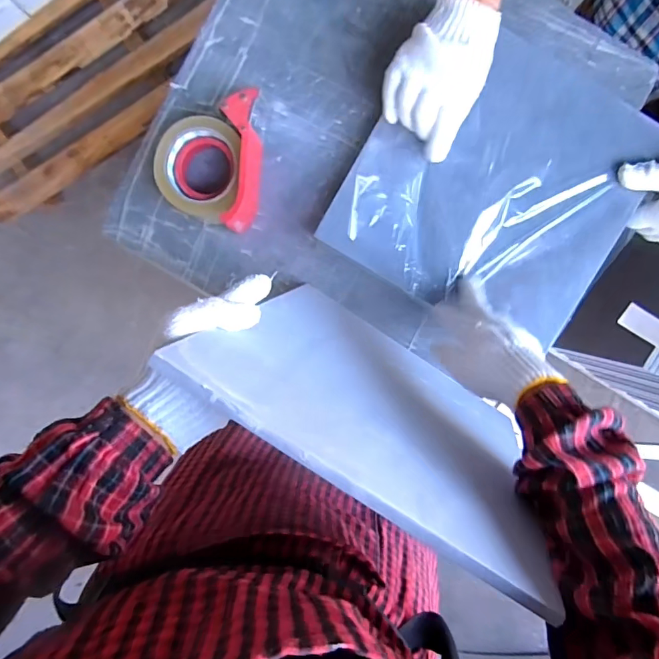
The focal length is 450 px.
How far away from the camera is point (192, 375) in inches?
11.19

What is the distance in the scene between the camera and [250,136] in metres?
0.527

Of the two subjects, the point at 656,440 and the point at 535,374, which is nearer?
the point at 535,374

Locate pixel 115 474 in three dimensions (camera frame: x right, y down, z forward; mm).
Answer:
(-130, 91, 289)

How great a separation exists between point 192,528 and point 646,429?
122.1 cm

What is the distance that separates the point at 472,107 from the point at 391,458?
1.362 feet

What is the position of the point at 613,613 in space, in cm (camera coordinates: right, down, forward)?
(16.9, 16.9, 24.0)

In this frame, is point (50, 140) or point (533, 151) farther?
point (50, 140)

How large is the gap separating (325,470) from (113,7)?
1272 millimetres

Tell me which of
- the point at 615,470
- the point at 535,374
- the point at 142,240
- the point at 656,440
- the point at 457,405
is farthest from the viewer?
the point at 656,440

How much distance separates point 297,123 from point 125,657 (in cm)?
54.4

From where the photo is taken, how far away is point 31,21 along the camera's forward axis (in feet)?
3.789

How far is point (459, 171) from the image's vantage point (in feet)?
1.713

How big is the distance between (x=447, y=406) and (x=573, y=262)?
9.12 inches

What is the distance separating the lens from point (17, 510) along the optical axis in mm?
273

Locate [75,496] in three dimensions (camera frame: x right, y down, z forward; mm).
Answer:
(-146, 99, 275)

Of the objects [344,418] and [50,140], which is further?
[50,140]

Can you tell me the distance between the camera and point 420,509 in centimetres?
28.0

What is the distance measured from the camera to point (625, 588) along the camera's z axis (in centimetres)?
24.6

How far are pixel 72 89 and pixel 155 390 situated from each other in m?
1.150

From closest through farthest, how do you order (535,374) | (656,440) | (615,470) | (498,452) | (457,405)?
(615,470)
(535,374)
(498,452)
(457,405)
(656,440)

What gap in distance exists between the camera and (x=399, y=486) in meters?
0.292

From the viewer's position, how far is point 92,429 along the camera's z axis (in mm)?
294
